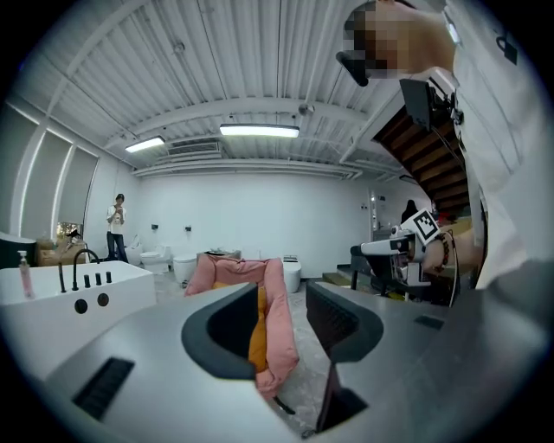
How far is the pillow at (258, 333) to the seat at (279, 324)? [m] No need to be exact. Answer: As the crow flies, the pillow at (258, 333) to the seat at (279, 324) is 0.11 m.
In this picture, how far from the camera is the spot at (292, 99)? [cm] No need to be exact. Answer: The camera is separated from the spot at (292, 99) by 142 cm.
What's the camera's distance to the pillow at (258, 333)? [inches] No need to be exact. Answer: The distance between the lens and the pillow at (258, 333) is 21 in.
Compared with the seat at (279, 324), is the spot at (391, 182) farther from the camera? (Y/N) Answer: Y
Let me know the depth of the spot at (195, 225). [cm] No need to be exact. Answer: Measured from the camera, the spot at (195, 225) is 273 cm away.
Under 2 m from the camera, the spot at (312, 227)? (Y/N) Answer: N
